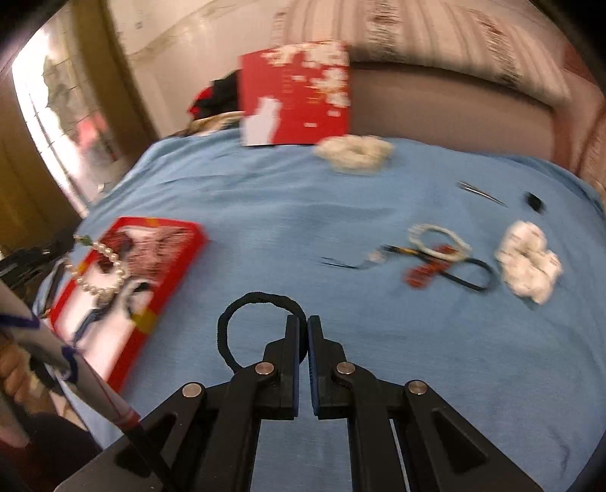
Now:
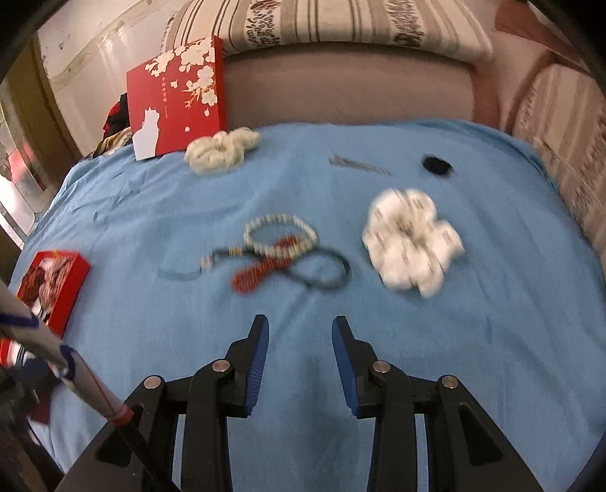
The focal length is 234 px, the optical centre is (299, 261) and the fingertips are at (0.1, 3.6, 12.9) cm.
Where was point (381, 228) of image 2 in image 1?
[512, 249]
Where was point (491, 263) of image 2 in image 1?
[572, 287]
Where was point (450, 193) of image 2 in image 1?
[545, 226]
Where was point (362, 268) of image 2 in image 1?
[499, 278]
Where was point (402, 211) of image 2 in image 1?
[528, 238]
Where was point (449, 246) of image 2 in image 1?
[554, 269]
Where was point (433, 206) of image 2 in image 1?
[544, 236]
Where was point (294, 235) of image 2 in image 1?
[451, 244]
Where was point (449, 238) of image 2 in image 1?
[554, 264]
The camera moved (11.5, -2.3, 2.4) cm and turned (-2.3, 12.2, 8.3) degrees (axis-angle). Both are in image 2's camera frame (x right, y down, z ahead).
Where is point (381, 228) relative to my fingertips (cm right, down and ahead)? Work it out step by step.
Same point in image 1: (512, 249)
Lens distortion: too large to triangulate
Estimated depth ≈ 18.7 cm
Right of the camera ≈ 6.9 cm
Down from the camera ≈ -2.8 cm
Offset = (right, down, depth) − fingertips = (6.9, -2.8, 18.7) − (0.1, 3.6, 12.9) = (6.8, -6.4, 5.8) cm
Is that point where the fingertips would close? no
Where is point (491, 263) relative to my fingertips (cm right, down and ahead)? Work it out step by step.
Same point in image 1: (572, 287)
Lens distortion: too large to triangulate
Estimated depth ≈ 17.1 cm
Right of the camera ≈ 18.6 cm
Down from the camera ≈ 0.2 cm
Offset = (right, down, depth) − fingertips = (18.6, 0.2, 17.1) − (0.1, 3.6, 12.9) = (18.5, -3.4, 4.2) cm
Is that point where the fingertips would close? no
